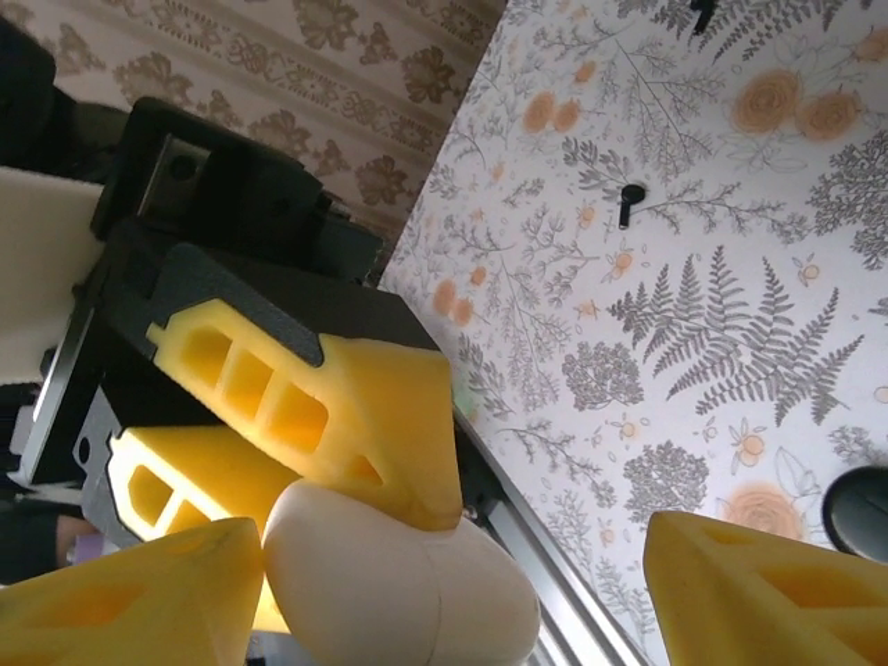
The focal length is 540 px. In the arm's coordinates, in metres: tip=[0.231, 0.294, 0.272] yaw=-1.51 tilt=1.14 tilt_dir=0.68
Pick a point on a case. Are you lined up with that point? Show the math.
Case: at (396, 583)
Going straight down, the gripper lands at: (454, 539)
Error right in the image ≈ 0.007 m (as if seen from straight overhead; perspective puts the point's pixel left of the landing spot)
Error up in the image ≈ -0.006 m
Image right, in the arm's axes = (cos(yaw), sin(yaw)) = (cos(-1.51), sin(-1.51)) = (0.061, -0.998)
Image up, in the arm's axes = (-sin(yaw), cos(yaw)) = (0.998, 0.061)
Move = error right × image right + error up × image up = 0.007 × (0.061, -0.998) + (-0.006) × (0.998, 0.061) = (-0.006, -0.007) m
Goal = tip + move = (0.231, 0.294) + (-0.006, -0.007) = (0.225, 0.287) m
Distance to move = √((-0.006)² + (-0.007)²) = 0.009 m
Lined up (within 0.02 m)? 0.009 < 0.02, so yes
